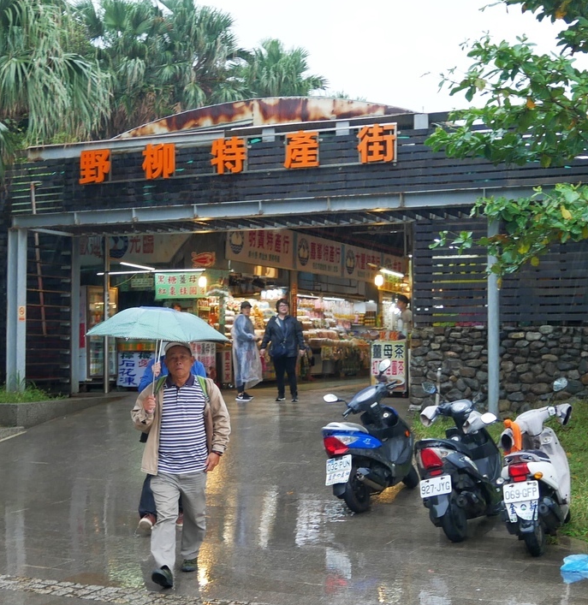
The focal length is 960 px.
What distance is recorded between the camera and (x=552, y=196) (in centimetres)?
822

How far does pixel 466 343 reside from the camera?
531 inches

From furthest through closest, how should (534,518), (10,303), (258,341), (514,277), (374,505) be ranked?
(258,341), (10,303), (514,277), (374,505), (534,518)

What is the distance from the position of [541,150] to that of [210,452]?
490 cm

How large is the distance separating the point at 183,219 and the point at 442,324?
4256 mm

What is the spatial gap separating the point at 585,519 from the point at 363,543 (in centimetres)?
190

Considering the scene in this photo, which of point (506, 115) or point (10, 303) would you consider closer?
point (506, 115)

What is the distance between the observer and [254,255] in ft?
63.4

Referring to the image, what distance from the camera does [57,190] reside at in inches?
613

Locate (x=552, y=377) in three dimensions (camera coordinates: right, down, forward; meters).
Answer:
(3.47, 1.01, 13.05)

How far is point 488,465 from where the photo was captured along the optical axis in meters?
8.27

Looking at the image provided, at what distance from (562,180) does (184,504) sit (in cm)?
807

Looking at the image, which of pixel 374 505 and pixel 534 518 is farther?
pixel 374 505

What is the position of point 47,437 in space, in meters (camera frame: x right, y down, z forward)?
(-3.47, 1.90, 13.35)

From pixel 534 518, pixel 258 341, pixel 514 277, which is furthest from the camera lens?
pixel 258 341

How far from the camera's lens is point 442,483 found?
747cm

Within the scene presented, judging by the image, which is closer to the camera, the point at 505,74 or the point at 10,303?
the point at 505,74

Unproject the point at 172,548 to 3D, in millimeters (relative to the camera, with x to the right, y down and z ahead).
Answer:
(-829, 1681, 6501)

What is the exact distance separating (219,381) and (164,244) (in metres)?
2.94

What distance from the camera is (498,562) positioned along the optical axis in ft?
23.2

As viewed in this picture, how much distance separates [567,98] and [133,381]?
10795 mm

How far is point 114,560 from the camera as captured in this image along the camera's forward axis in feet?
23.7

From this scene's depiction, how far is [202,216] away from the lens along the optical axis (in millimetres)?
14532
